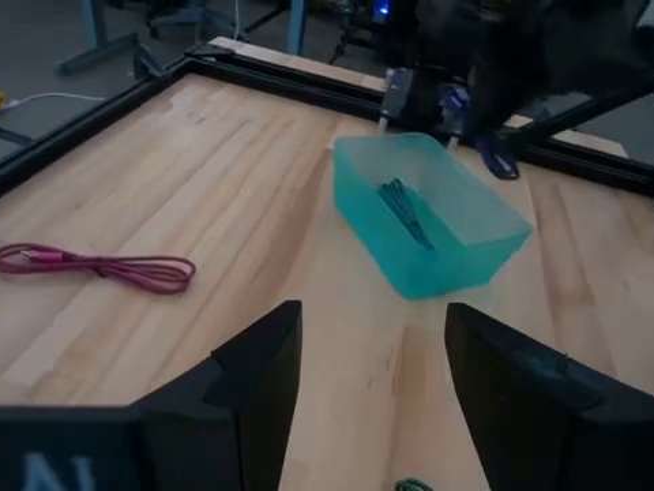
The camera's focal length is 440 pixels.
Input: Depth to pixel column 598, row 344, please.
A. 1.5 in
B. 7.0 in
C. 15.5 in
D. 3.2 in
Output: C
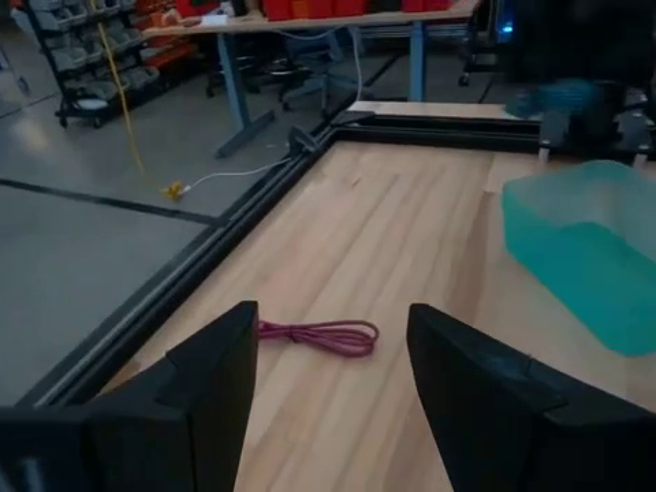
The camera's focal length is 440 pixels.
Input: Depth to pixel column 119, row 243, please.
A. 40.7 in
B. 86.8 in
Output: B
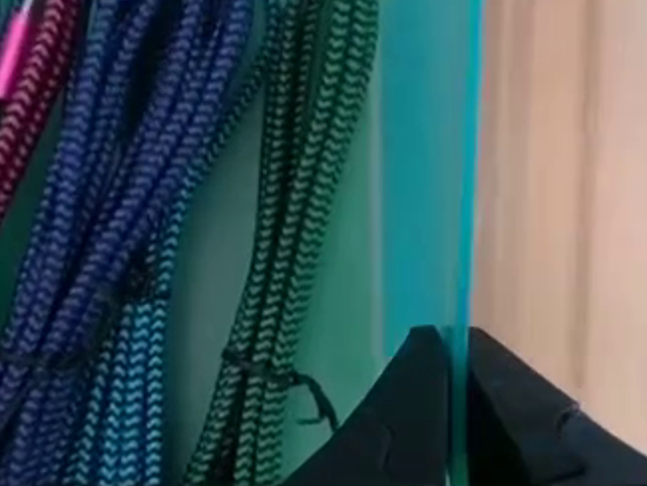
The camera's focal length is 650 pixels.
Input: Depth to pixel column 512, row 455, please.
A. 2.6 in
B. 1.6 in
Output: A
